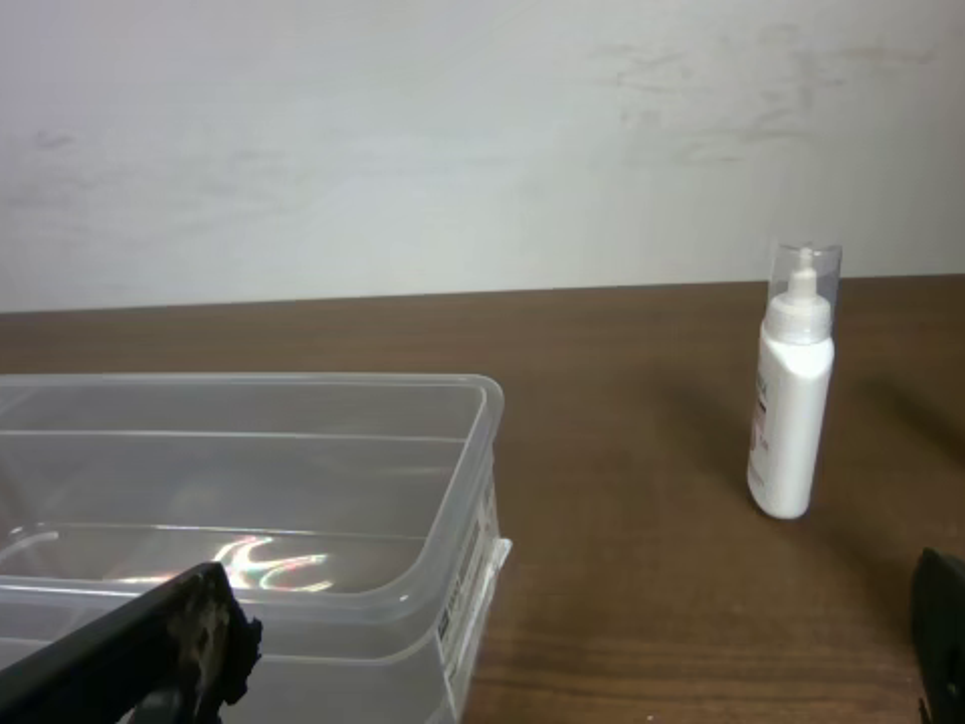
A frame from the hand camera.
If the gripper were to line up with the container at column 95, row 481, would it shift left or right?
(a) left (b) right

(a)

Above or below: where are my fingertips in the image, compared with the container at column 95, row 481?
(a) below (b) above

(a)

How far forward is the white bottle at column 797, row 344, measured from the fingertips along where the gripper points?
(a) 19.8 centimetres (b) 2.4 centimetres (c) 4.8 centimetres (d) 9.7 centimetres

(a)

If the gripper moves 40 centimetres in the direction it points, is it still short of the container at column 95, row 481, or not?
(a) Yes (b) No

(b)

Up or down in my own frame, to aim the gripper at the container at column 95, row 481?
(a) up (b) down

(b)

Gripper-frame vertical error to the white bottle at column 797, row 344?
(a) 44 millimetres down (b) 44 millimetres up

(a)

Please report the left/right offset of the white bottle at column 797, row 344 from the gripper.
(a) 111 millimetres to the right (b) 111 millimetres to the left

(a)

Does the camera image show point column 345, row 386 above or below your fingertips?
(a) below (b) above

(b)

